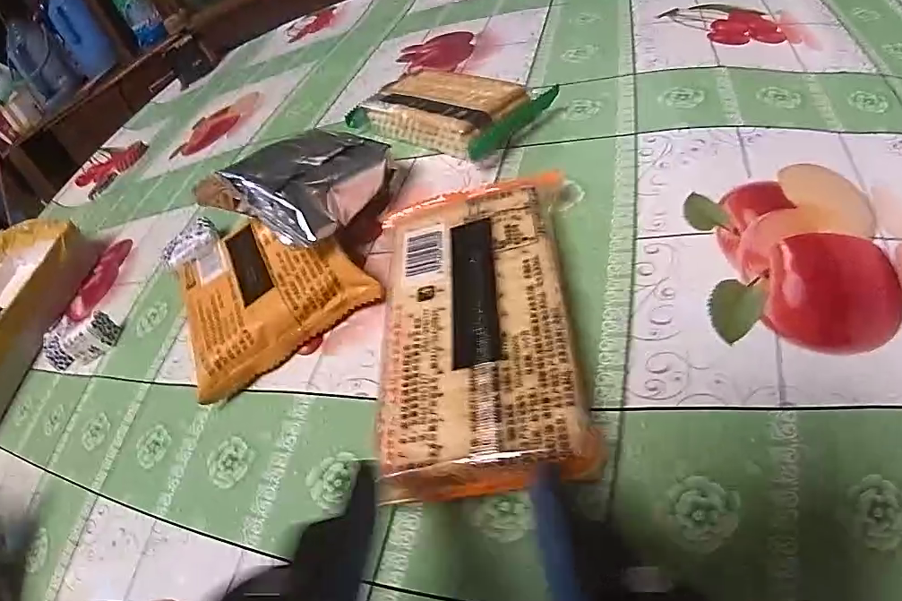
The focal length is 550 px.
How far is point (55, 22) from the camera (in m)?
1.17
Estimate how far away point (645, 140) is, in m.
0.22
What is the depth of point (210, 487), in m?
0.18
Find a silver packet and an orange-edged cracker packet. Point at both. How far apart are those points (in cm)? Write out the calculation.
Silver packet: at (304, 184), depth ≈ 20.7 cm
Orange-edged cracker packet: at (479, 395), depth ≈ 14.3 cm
Offset in the image plane ≈ 9.9 cm
Depth offset = 20.7 - 14.3 = 6.4 cm
Distance = √(offset in the image plane² + depth offset²) = √(9.9² + 6.4²) = 11.8 cm
